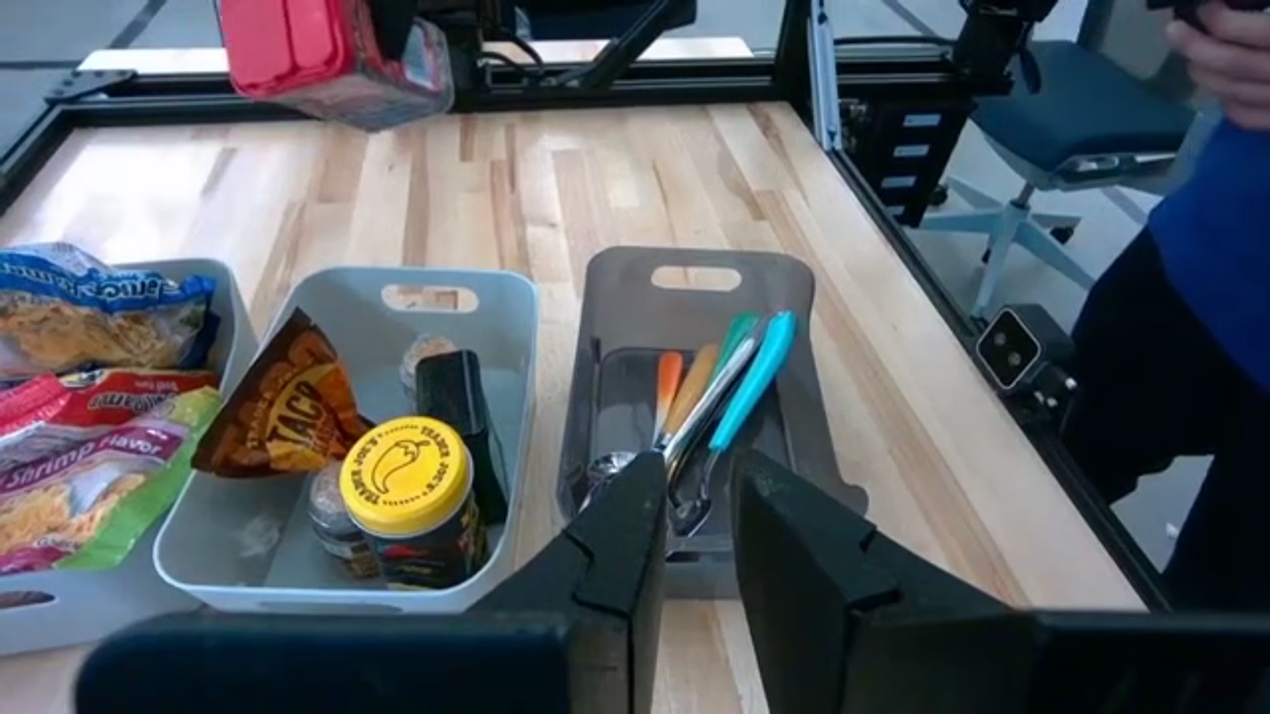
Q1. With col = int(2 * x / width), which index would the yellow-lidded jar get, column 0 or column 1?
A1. column 0

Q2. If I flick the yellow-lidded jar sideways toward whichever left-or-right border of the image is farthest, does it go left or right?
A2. right

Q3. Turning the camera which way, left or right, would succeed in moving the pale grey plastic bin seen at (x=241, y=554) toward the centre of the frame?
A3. left

